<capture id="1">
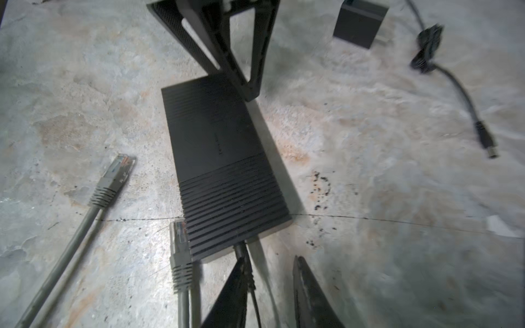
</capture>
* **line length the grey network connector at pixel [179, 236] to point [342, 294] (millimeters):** 117
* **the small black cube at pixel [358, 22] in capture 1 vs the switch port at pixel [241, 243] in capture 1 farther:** small black cube
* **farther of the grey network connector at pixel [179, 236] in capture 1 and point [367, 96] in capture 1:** point [367, 96] in capture 1
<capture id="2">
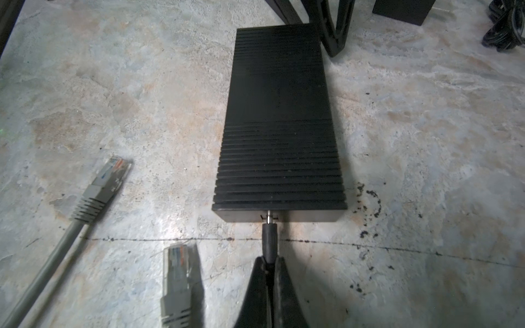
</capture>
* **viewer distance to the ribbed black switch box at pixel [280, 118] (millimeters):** 117
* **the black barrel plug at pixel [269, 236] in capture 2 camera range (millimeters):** 92
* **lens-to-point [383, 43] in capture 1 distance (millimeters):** 233
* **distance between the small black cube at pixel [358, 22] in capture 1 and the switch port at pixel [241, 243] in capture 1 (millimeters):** 250
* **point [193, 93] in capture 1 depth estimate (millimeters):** 163
